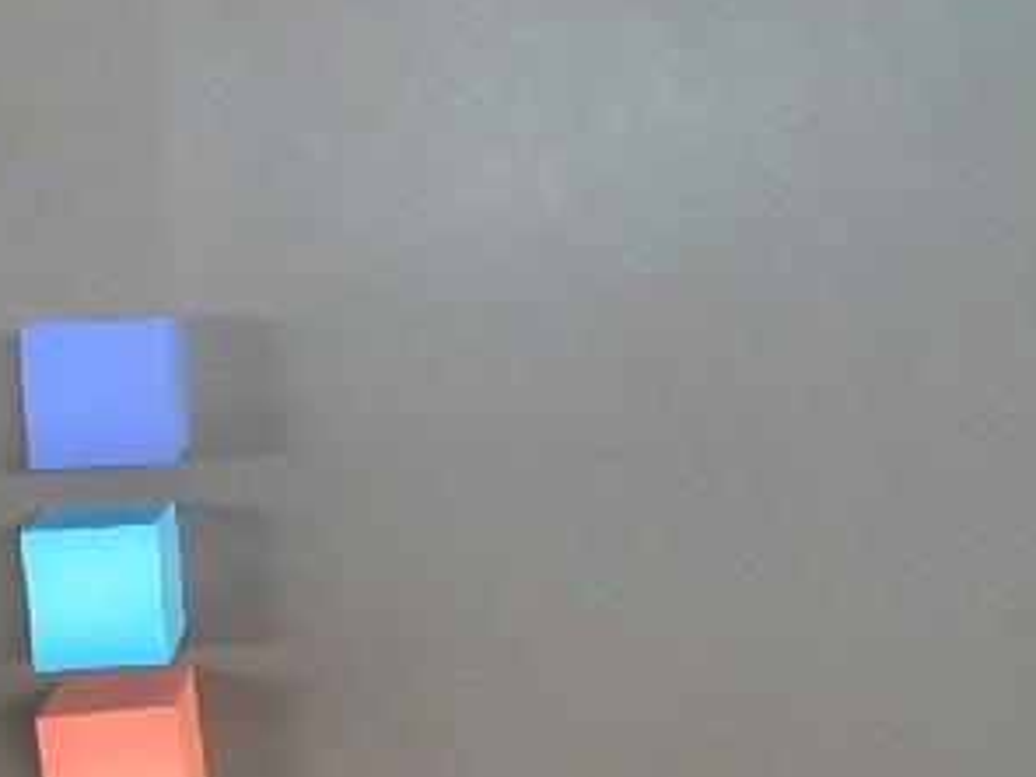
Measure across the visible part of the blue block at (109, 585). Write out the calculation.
True size ~ 6.5 cm
Endpoints: (28, 591), (181, 581)
Apparent size = sqrt((181 - 28)**2 + (591 - 581)**2) = 153 px
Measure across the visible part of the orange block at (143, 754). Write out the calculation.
True size ~ 6.8 cm
Endpoints: (43, 765), (200, 749)
Apparent size = sqrt((200 - 43)**2 + (765 - 749)**2) = 158 px
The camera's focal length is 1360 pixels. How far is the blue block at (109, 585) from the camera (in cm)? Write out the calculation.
Depth = focal length * true size / apparent size = 1360 * 6.5 / 153 = 57.8 cm
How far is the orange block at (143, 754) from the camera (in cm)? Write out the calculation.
Depth = focal length * true size / apparent size = 1360 * 6.8 / 158 = 58.5 cm
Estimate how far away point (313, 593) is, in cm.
63.4
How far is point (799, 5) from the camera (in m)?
0.591
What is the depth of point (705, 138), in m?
0.600
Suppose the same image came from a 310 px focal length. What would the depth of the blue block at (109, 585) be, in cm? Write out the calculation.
Depth = focal length * true size / apparent size = 310 * 6.5 / 153 = 13.2 cm
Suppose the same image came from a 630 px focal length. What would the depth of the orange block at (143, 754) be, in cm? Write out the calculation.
Depth = focal length * true size / apparent size = 630 * 6.8 / 158 = 27.1 cm
